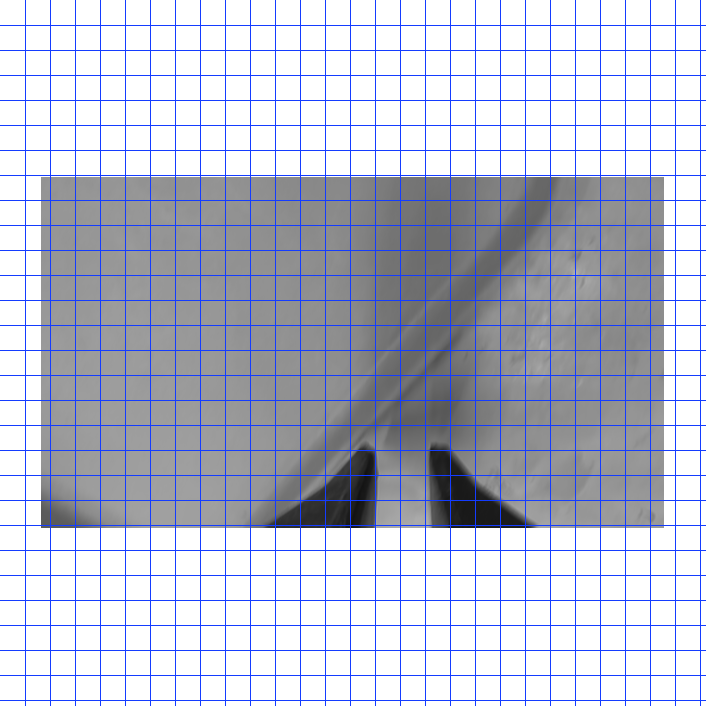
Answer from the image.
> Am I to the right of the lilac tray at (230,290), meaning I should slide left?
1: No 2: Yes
2
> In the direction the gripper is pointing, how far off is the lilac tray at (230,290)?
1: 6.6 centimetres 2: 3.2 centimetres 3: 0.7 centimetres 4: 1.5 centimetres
2
